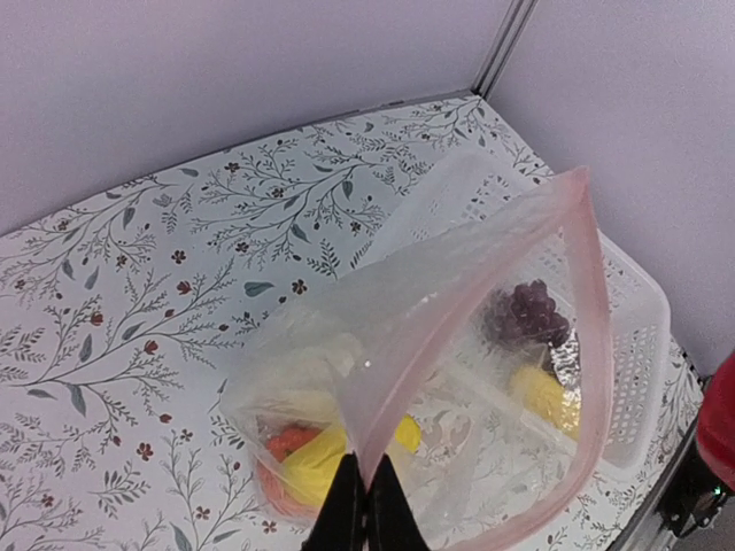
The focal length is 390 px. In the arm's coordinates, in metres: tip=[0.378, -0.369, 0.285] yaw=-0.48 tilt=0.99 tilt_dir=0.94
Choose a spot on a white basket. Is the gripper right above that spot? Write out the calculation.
White basket: at (471, 183)
Spot straight below the gripper: (307, 473)
Offset right in the image ≈ 0.178 m
Offset up in the image ≈ 0.320 m
Image right, in the arm's axes = (cos(yaw), sin(yaw)) = (cos(-0.48), sin(-0.48)) = (0.887, -0.462)
Image up, in the arm's axes = (-sin(yaw), cos(yaw)) = (0.462, 0.887)
Move = offset right * image right + offset up * image up = 0.178 * (0.887, -0.462) + 0.320 * (0.462, 0.887) = (0.306, 0.202) m
Target = tip + move = (0.378, -0.369) + (0.306, 0.202) = (0.684, -0.167) m
Distance to move = sqrt(0.306^2 + 0.202^2) = 0.367 m
Lined up (within 0.02 m)? 0.367 >= 0.02, so no
